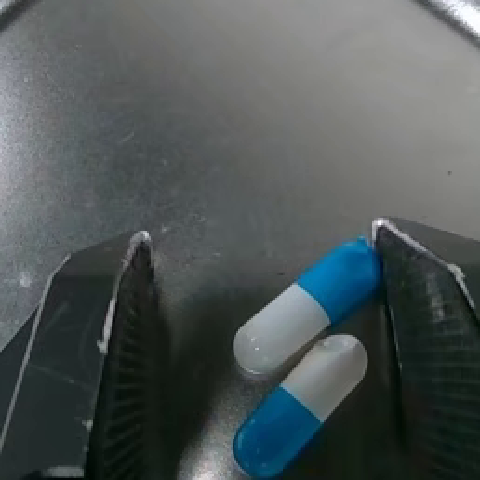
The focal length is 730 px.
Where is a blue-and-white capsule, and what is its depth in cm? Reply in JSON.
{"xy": [332, 369], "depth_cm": 9.7}
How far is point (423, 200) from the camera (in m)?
0.106
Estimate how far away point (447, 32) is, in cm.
11.6
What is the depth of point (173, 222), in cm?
10.8
